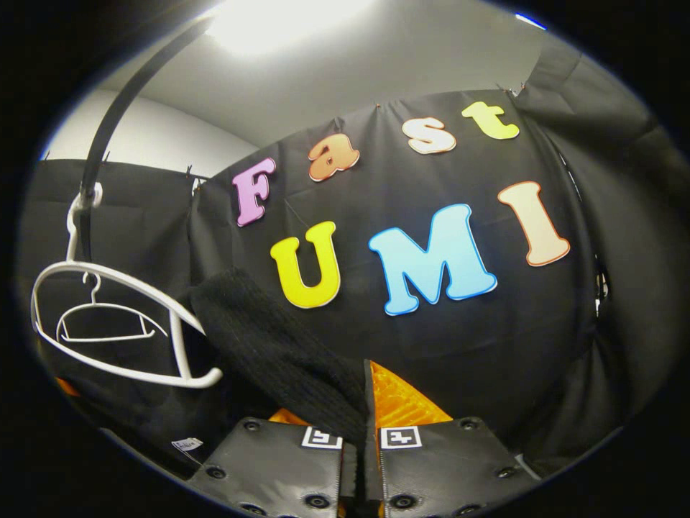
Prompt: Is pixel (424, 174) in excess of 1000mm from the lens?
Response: Nope

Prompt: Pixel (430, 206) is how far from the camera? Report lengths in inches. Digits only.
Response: 25.6

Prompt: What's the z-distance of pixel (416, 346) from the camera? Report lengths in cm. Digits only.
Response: 58.5

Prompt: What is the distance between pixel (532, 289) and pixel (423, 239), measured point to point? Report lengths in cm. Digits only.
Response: 36.4

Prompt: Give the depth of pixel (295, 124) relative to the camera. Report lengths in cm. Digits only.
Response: 218.2

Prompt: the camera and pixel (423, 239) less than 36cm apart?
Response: Nope

